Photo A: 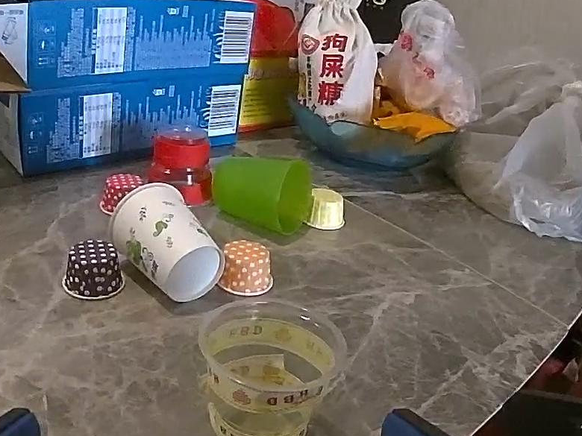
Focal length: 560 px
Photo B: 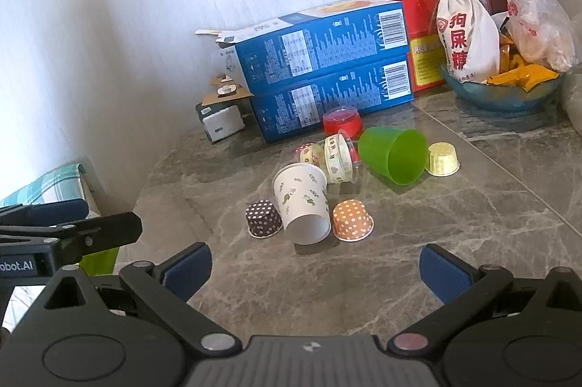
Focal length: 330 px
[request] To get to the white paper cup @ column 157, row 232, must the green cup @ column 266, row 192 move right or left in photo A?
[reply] Left
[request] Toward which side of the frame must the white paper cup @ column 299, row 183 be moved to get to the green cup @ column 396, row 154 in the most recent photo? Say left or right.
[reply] Right
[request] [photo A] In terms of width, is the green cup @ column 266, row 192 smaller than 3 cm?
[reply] No
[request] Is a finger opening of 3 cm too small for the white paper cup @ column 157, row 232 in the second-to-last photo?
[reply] Yes
